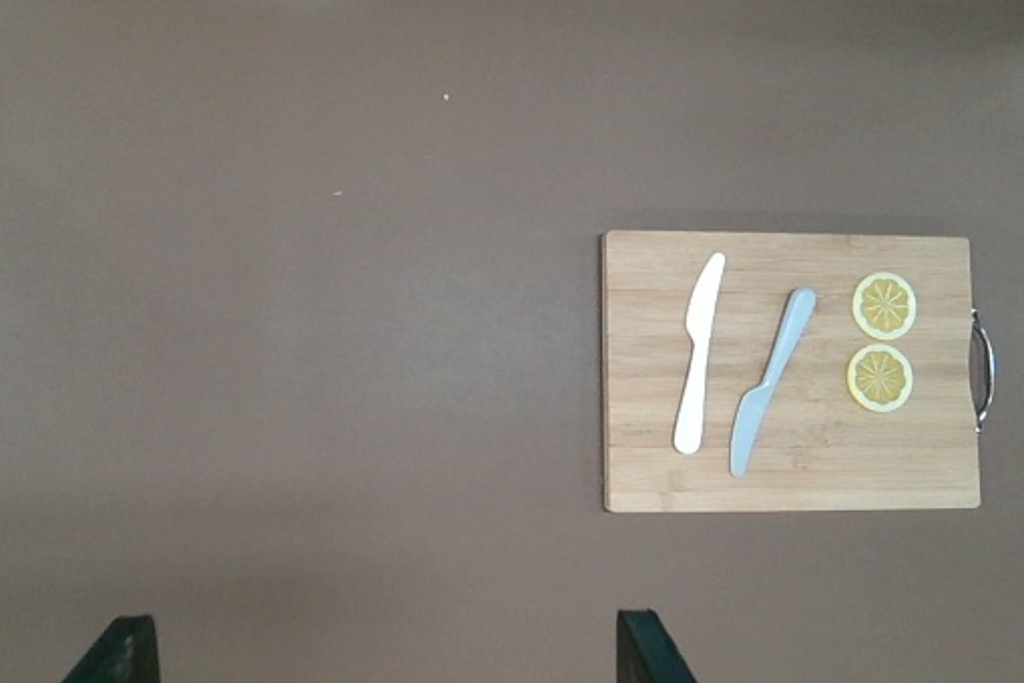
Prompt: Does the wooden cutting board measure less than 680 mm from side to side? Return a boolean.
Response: true

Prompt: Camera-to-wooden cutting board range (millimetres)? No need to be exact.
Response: 664 mm

